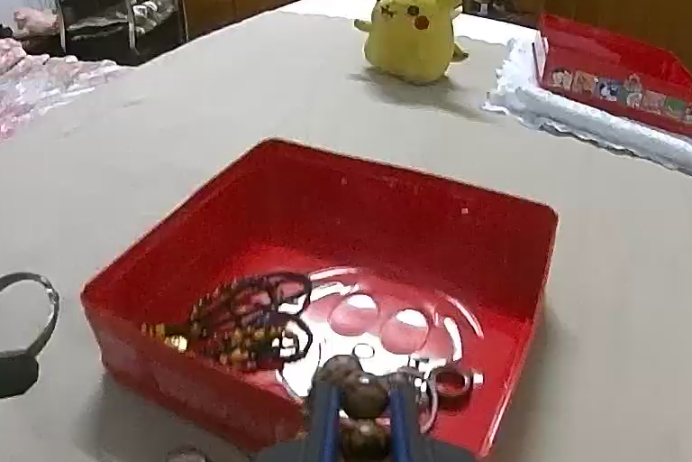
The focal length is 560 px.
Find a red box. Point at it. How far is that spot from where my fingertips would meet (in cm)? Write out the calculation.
Where the fingertips would meet: pixel (369, 420), depth ≈ 12.9 cm
Red box: pixel (418, 263), depth ≈ 43.8 cm
Ahead = object depth - fingertip depth = 43.8 - 12.9 = 30.9 cm
Right of the fingertips ≈ 4.2 cm
Down from the fingertips ≈ -4.0 cm
Total distance = √(ahead² + right² + down²) = √(30.9² + 4.2² + (-4.0)²) = 31.4 cm
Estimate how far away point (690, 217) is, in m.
0.533
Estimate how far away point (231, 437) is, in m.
0.302
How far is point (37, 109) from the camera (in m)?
1.457
